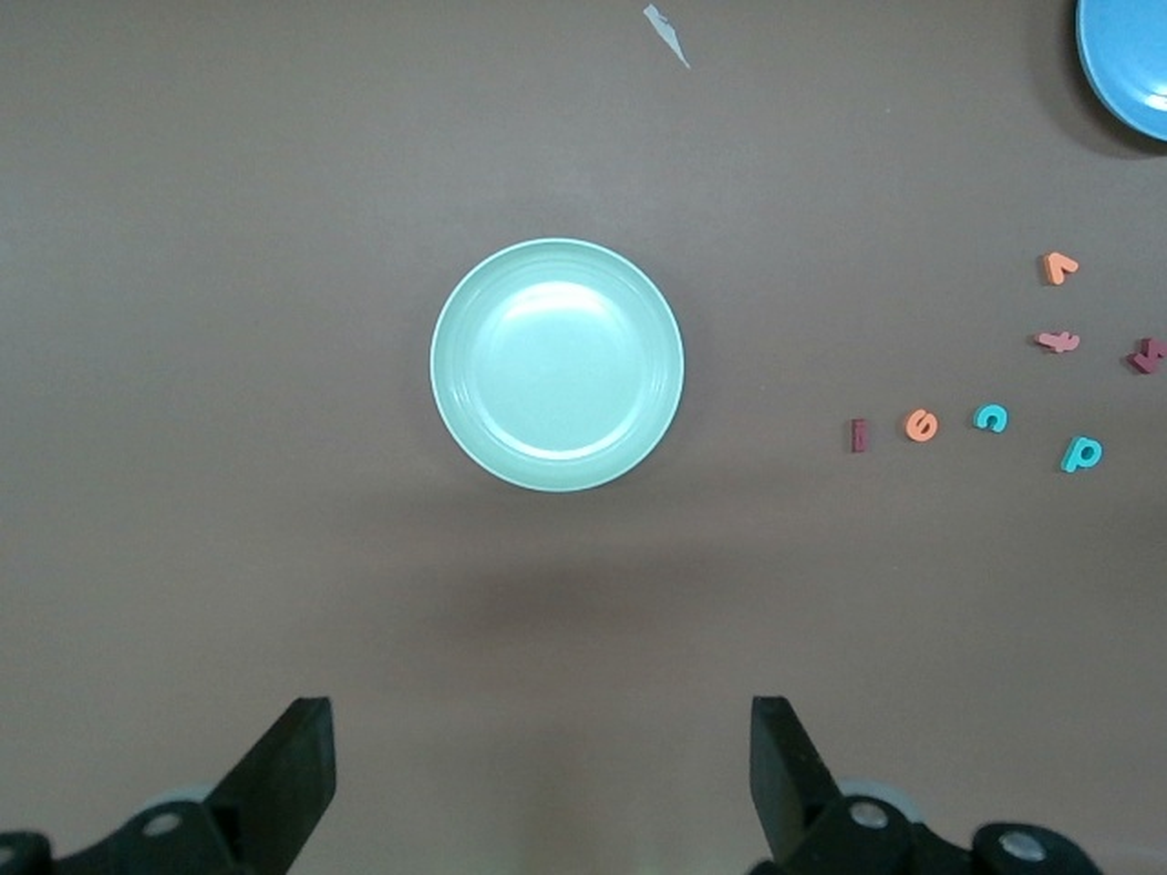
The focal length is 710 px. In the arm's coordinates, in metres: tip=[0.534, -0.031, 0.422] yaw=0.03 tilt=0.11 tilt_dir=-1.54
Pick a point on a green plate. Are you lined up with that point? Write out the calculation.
Green plate: at (557, 360)
Going straight down, the gripper lands at: (576, 420)
Gap right in the image ≈ -0.015 m
Gap up in the image ≈ 0.049 m
Image right, in the arm's axes = (cos(yaw), sin(yaw)) = (cos(0.03), sin(0.03)) = (1.000, 0.030)
Image up, in the arm's axes = (-sin(yaw), cos(yaw)) = (-0.030, 1.000)
Move = gap right * image right + gap up * image up = -0.015 * (1.000, 0.030) + 0.049 * (-0.030, 1.000) = (-0.016, 0.049) m
New position = tip + move = (0.534, -0.031) + (-0.016, 0.049) = (0.518, 0.018) m
Length of the move = sqrt((-0.016)^2 + 0.049^2) = 0.052 m
Lined up (within 0.02 m)? 0.052 >= 0.02, so no
